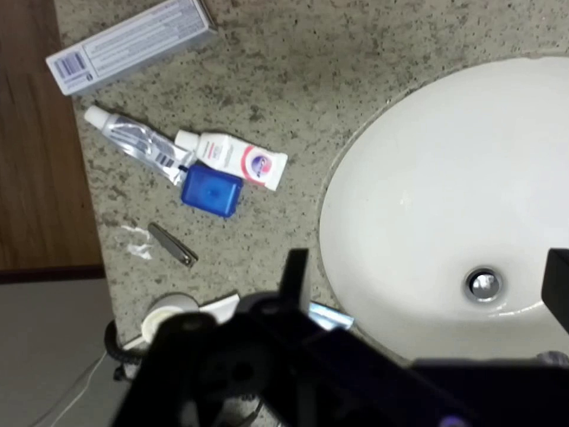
Prompt: Give your best guess for how wide the blue case is. (in centimetres)
Response: 5.2

Prompt: camera to the toothpaste box distance pls
(in centimetres)
Response: 37.0

Prompt: How far off is the blue case from whoever took this picture? (in centimetres)
Response: 41.0

